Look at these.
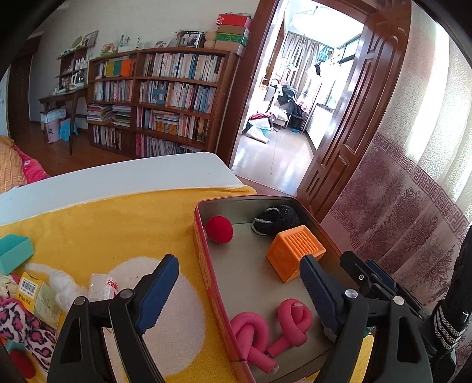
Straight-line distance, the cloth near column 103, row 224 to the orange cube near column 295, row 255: 298 millimeters.
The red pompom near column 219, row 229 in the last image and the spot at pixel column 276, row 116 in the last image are 3990 millimeters apart.
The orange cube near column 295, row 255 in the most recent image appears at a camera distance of 214 millimeters.
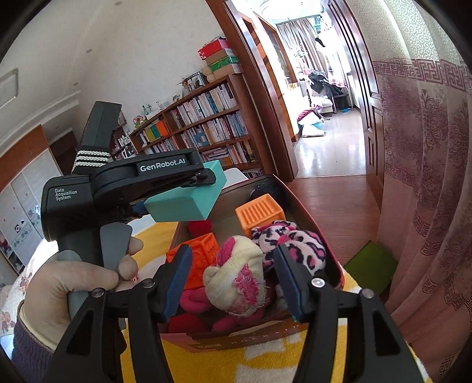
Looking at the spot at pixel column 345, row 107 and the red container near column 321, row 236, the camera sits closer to the red container near column 321, row 236.
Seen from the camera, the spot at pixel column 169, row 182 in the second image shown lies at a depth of 142 millimeters.
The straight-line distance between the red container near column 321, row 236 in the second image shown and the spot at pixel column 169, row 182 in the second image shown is 140 millimeters.
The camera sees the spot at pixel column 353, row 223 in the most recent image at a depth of 1004 millimeters.
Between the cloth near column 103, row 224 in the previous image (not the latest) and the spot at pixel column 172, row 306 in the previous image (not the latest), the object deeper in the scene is the cloth near column 103, row 224 in the previous image (not the latest).
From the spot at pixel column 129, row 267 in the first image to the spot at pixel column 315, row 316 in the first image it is 262 millimeters.
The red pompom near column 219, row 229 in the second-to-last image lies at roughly 254 millimeters from the camera.
